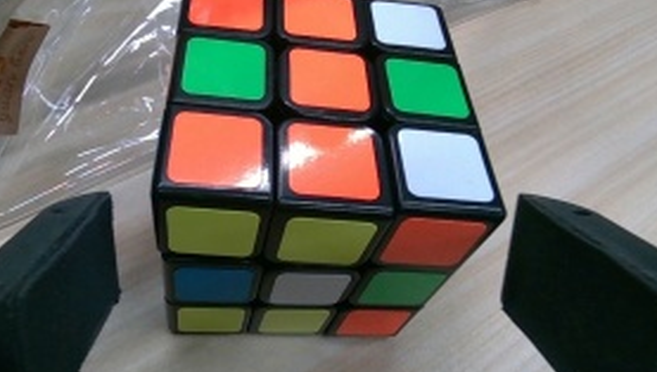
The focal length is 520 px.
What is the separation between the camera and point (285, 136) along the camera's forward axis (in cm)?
8.7

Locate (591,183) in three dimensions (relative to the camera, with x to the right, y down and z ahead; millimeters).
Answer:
(86, -1, 181)

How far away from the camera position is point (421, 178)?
0.284 feet

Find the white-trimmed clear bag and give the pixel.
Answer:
[1, 29]

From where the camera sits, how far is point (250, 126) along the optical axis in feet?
0.281

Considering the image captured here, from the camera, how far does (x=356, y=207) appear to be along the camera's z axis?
82 millimetres

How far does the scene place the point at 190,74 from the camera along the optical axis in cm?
8.9

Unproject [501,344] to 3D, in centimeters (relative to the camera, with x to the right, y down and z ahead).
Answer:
(4.4, 4.1, 13.8)

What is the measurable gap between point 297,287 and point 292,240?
0.019 meters

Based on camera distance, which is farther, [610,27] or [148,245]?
[610,27]

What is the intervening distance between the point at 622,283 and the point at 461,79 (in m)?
0.047

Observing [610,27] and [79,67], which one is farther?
[610,27]

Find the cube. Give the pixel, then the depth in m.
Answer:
[321,150], 0.086 m

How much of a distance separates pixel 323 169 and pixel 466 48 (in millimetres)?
145

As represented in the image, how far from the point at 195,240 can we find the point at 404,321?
5.7 cm

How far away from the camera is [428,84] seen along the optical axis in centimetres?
10.1

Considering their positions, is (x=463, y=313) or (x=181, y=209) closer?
(x=181, y=209)

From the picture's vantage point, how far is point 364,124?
0.093 metres

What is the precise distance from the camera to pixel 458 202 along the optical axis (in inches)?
3.36
